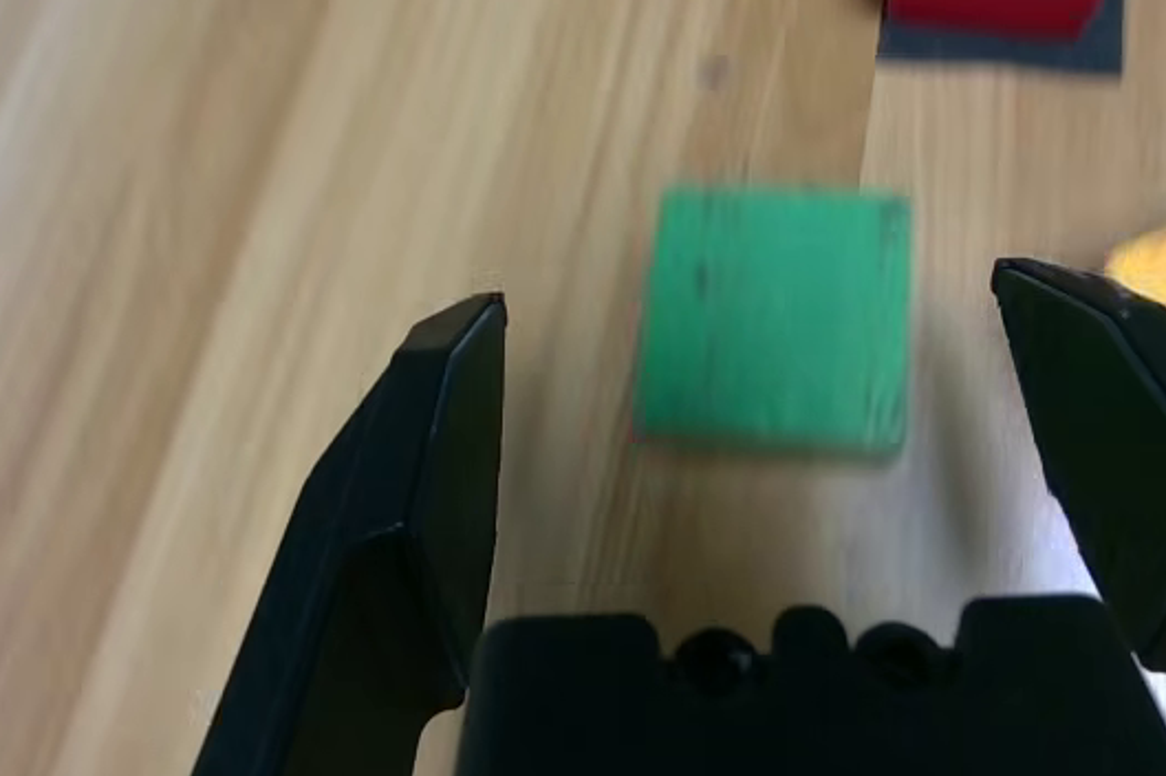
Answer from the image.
Operator: Estimate the camera's range to the green block.
Robot: 5.5in.
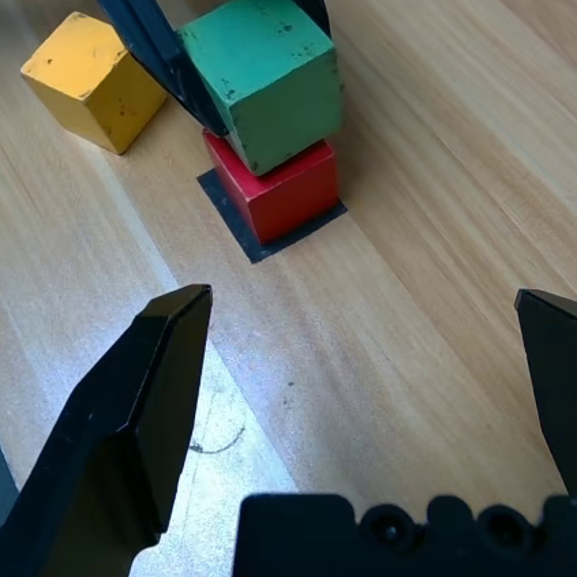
Operator: Estimate the camera's range to the yellow block seen at <85, 75>.
Robot: 9.2in.
